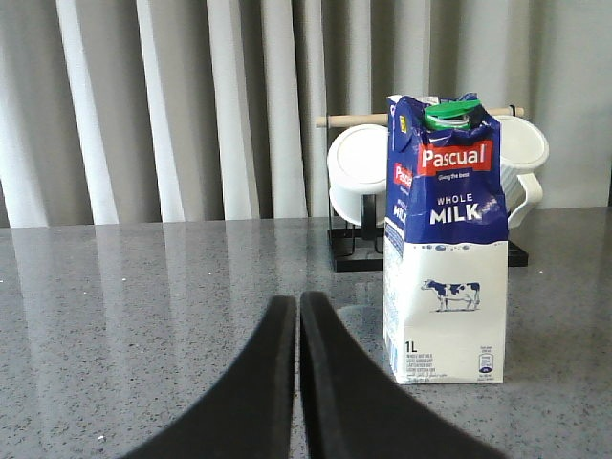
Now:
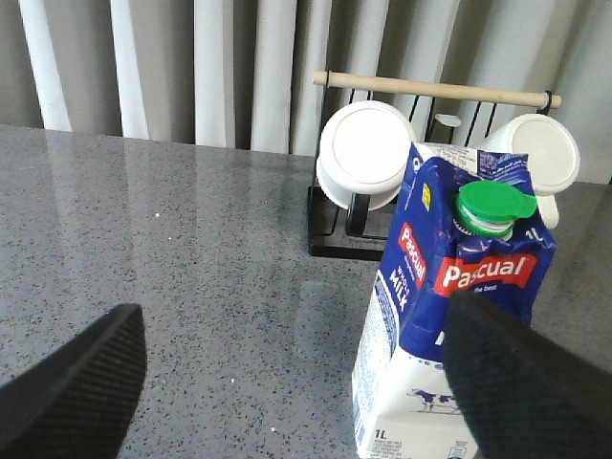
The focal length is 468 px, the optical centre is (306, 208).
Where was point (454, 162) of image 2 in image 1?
[420, 100]
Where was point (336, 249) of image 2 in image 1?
[357, 261]
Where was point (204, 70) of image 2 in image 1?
[228, 154]
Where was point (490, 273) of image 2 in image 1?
[460, 161]
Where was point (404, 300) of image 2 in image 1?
[404, 216]
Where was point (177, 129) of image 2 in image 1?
[209, 213]
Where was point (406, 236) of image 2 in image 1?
[399, 172]
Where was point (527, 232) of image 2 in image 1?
[480, 125]
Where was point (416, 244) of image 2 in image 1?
[405, 170]
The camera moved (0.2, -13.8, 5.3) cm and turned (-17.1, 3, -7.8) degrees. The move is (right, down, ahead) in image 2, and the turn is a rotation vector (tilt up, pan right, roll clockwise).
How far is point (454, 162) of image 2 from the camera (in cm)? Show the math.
Same point in image 1: (420, 100)
Lens distortion: small
With the camera's turn undone = (420, 100) rotated by (17.1, -3, 7.8) degrees = (431, -42)
Disparity in y = -42 - 162 = -204 px
Pixels from centre = -42 - 208 = -250 px
Depth = (focal length * move down - pixels from centre * move ahead) / disparity = (468 * (-13.8) - (-250) * 5.3) / (-204) = (-6458.4 - (-1325)) / (-204) = -5133.4 / (-204) = 25.2 cm
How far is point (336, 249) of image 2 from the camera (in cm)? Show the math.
Same point in image 1: (357, 261)
Lens distortion: small
With the camera's turn undone = (357, 261) rotated by (17.1, -3, 7.8) degrees = (334, 125)
Disparity in y = 125 - 249 = -124 px
Pixels from centre = 125 - 208 = -83 px
Depth = (focal length * move down - pixels from centre * move ahead) / disparity = (468 * (-13.8) - (-83) * 5.3) / (-124) = (-6458.4 - (-439.9)) / (-124) = -6018.5 / (-124) = 48.5 cm
